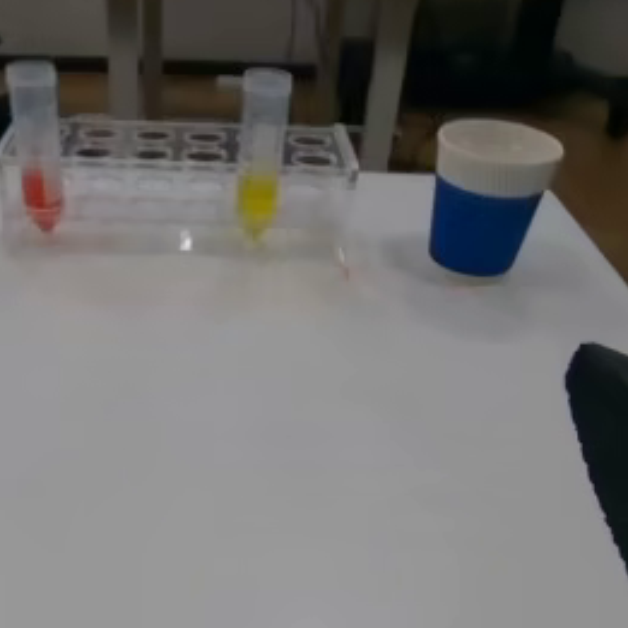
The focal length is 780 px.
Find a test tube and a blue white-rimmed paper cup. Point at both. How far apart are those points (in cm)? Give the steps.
Test tube: at (30, 75), depth ≈ 48.9 cm
Blue white-rimmed paper cup: at (499, 155), depth ≈ 52.7 cm
Difference across the image ≈ 31.1 cm
Depth difference = 52.7 − 48.9 = 3.8 cm
Straight-line distance = √(difference across the image² + depth difference²) = √(31.1² + 3.8²) = 31.3 cm
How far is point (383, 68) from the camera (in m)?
1.74
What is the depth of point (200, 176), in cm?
55.9
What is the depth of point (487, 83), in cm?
299.0
